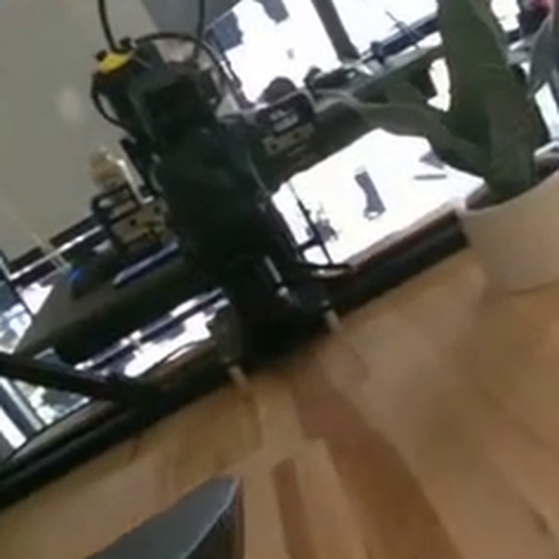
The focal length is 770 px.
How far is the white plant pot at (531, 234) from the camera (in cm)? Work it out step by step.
True size ≈ 7.2 cm
Edge pixels: (517, 197), (556, 280)
Size in pixels = √((556 − 517)² + (280 − 197)²) = 92 px
Distance = focal length × true size / size in pixels = 770 × 7.2 / 92 = 60.3 cm
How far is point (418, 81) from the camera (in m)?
0.599
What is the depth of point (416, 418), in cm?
51.9
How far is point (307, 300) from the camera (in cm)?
76.1
